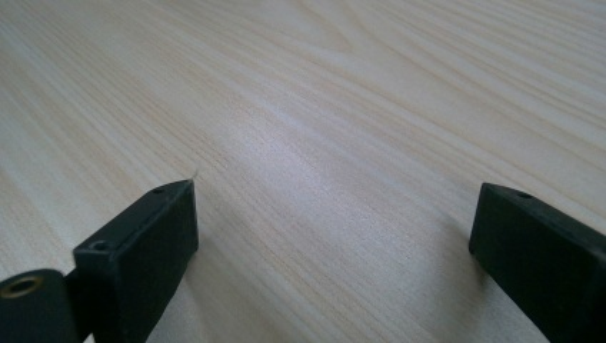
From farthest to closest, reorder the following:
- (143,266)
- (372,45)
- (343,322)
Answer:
1. (372,45)
2. (343,322)
3. (143,266)

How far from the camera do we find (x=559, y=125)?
122 millimetres

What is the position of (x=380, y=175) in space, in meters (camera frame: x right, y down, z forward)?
(0.028, 0.001, 0.113)

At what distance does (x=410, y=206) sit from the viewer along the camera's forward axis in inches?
4.21

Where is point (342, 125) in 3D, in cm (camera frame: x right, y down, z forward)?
(1.6, -1.8, 12.3)

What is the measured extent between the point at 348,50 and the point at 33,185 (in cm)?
13.7

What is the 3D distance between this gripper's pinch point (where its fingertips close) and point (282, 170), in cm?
1.8

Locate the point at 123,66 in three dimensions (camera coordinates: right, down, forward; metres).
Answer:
(-0.081, -0.047, 0.139)

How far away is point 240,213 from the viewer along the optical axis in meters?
0.11

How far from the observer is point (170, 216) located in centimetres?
7.1

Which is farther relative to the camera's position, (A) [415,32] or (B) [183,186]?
(A) [415,32]

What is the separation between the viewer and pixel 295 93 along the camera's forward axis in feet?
0.43

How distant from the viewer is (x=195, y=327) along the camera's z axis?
9.0cm

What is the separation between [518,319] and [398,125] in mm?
74

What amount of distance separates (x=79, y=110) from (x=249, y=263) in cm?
9.8

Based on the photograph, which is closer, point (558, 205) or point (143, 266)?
point (143, 266)

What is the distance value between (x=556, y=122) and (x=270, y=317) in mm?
131

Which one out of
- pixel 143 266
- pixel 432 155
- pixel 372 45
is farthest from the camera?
pixel 372 45

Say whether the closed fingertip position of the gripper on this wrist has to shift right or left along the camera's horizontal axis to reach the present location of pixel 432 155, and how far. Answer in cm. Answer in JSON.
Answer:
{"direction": "right", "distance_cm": 4.0}

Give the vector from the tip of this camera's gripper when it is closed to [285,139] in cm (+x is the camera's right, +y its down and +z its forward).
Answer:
(-1.6, -1.9, 0.8)

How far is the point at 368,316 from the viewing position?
0.09m

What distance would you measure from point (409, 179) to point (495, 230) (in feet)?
0.13

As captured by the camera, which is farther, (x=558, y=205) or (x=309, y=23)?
(x=309, y=23)

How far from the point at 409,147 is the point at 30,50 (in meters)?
0.18

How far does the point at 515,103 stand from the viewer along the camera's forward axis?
0.419ft

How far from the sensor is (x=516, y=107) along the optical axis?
12.7 cm

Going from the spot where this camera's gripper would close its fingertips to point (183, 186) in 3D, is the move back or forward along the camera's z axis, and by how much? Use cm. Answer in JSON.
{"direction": "back", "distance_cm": 3.3}
